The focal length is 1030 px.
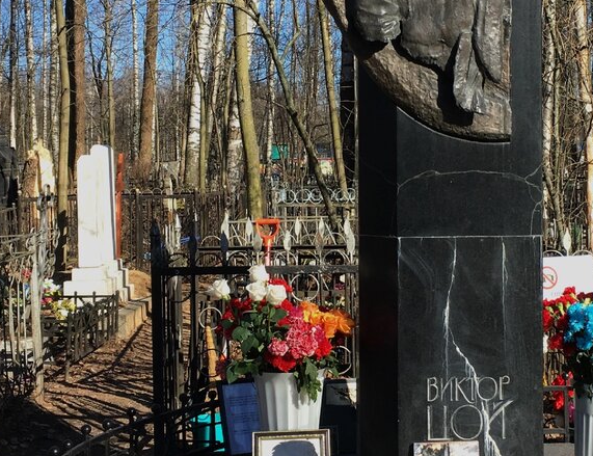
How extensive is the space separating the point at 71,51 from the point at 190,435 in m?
15.4

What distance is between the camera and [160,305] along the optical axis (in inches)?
279

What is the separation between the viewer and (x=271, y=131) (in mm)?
37394

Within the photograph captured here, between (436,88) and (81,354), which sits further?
(81,354)

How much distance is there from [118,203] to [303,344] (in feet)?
37.7

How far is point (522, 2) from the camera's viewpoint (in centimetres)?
450

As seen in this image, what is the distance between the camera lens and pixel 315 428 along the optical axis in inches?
208

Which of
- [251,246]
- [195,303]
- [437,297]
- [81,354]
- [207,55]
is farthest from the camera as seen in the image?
[207,55]

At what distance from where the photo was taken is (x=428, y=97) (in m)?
4.45

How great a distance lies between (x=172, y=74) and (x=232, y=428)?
31.9 metres

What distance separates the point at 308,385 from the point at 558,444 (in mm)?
1915

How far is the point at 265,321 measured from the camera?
5.35 meters

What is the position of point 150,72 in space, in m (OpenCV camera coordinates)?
(-2.89, -3.10, 20.69)

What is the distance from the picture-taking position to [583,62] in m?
11.6

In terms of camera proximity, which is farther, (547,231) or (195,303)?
(547,231)

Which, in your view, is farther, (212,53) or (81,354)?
(212,53)

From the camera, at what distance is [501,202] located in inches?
176

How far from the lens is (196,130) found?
20015 mm

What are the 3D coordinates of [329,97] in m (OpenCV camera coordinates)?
(0.52, -2.06, 16.11)

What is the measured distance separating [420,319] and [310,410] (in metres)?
1.21

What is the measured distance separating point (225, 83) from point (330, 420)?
19013 mm

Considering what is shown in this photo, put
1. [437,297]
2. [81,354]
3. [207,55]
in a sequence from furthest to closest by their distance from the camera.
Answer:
[207,55] → [81,354] → [437,297]

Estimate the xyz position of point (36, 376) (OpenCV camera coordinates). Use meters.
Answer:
(-2.31, 1.32, 9.67)
